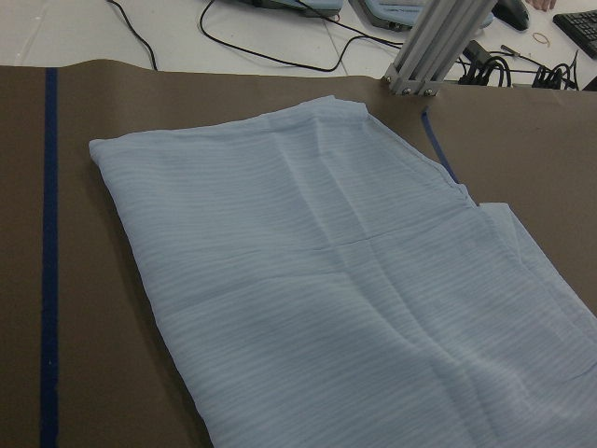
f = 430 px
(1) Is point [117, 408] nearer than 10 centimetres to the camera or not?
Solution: No
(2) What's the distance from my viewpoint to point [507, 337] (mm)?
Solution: 387 millimetres
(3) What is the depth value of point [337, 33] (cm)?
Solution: 75.8 centimetres
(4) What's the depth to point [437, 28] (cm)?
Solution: 45.6 centimetres
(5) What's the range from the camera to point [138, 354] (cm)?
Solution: 30.0 centimetres
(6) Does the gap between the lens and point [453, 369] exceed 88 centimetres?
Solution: No
